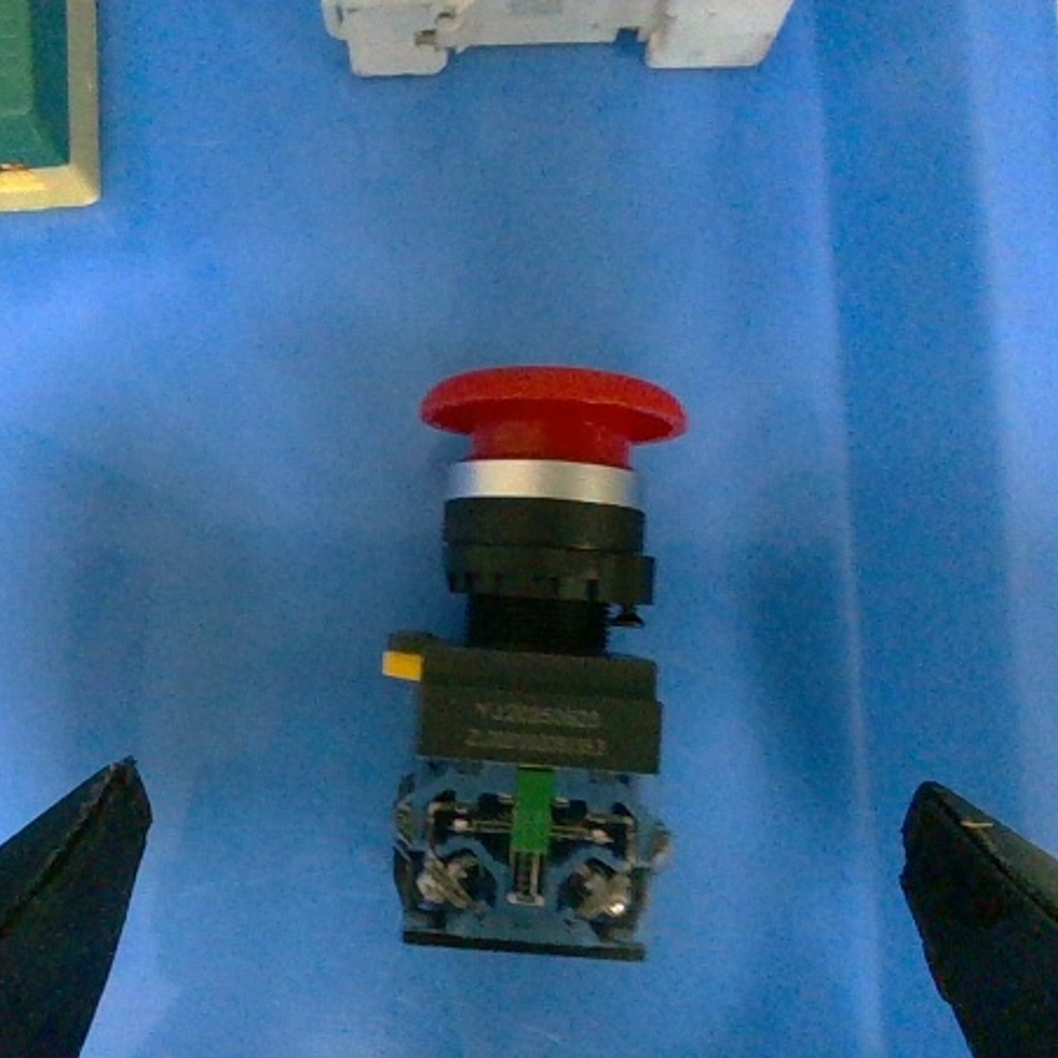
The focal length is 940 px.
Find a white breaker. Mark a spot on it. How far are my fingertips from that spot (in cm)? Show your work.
Where the fingertips would meet: pixel (508, 775), depth ≈ 10.2 cm
White breaker: pixel (397, 36), depth ≈ 15.3 cm
Forward = object depth - fingertip depth = 15.3 - 10.2 = 5.1 cm
Right of the fingertips ≈ -1.4 cm
Down from the fingertips ≈ -11.1 cm
Total distance = sqrt(forward^2 + right^2 + down^2) = sqrt(5.1^2 + (-1.4)^2 + (-11.1)^2) = 12.3 cm
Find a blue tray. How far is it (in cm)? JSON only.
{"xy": [55, 493], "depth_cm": 15.9}
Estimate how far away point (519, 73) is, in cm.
16.4
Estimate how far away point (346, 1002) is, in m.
0.150
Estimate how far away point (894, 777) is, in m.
0.145
